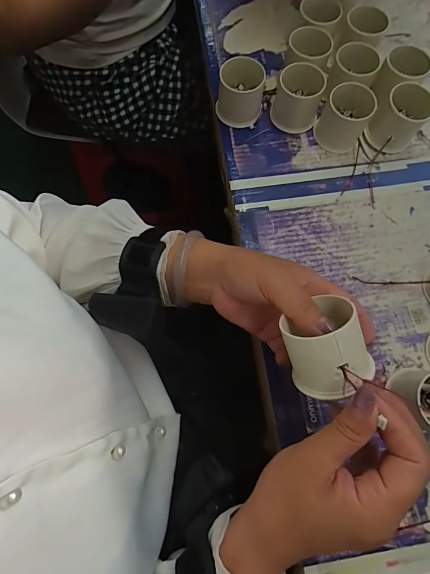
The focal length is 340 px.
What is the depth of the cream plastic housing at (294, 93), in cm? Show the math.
Edge pixels: (308, 62), (287, 133)
Real size ≈ 8.5 cm
Size in pixels = √((308 − 287)² + (133 − 62)²) = 74 px
Distance = focal length × real size ÷ size in pixels = 340 × 8.5 ÷ 74 = 39.1 cm
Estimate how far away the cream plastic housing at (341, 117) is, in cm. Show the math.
Edge pixels: (362, 83), (328, 151)
Real size ≈ 8.5 cm
Size in pixels = √((362 − 328)² + (151 − 83)²) = 76 px
Distance = focal length × real size ÷ size in pixels = 340 × 8.5 ÷ 76 = 38.0 cm
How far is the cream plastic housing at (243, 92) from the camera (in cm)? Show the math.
Edge pixels: (245, 56), (236, 128)
Real size ≈ 8.4 cm
Size in pixels = √((245 − 236)² + (128 − 56)²) = 73 px
Distance = focal length × real size ÷ size in pixels = 340 × 8.4 ÷ 73 = 39.1 cm
